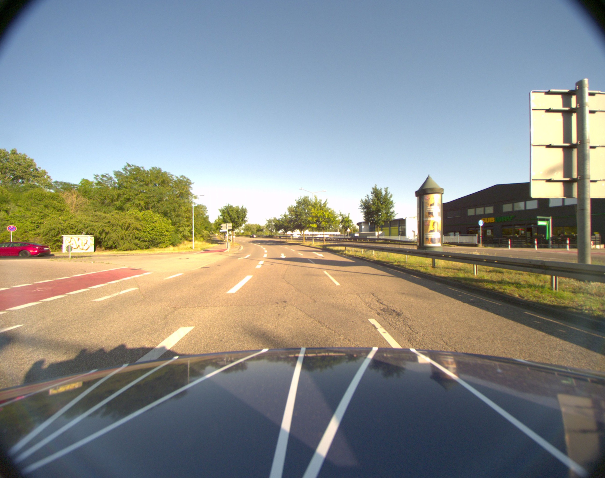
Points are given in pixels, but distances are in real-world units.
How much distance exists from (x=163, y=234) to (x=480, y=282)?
117 ft

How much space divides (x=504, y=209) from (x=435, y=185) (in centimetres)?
2359

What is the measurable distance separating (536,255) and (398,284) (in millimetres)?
14674

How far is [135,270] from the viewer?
12.2 m

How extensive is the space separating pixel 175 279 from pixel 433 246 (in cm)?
1490

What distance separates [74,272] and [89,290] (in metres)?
5.91

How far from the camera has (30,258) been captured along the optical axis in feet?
61.4

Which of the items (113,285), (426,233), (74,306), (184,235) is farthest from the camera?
(184,235)

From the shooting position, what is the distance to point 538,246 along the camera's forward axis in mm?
23345

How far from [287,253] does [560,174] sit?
62.7 feet

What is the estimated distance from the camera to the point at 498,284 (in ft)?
20.1

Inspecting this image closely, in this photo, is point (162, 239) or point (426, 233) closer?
point (426, 233)

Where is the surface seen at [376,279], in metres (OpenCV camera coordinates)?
(2.83, 1.47, 8.23)

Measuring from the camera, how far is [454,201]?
35164 mm

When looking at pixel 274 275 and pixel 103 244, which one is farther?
pixel 103 244

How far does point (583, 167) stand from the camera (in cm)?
571

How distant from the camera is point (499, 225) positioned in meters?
29.2

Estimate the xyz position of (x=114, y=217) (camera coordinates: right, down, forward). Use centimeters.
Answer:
(-2502, -314, 2811)

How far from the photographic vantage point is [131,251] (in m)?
27.6

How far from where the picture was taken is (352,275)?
9.17m

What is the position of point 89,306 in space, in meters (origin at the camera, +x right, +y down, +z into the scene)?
(-5.67, 1.73, 5.62)

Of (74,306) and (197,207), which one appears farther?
(197,207)

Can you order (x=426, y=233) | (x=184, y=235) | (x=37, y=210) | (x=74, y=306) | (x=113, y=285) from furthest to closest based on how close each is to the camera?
(x=184, y=235) → (x=37, y=210) → (x=426, y=233) → (x=113, y=285) → (x=74, y=306)
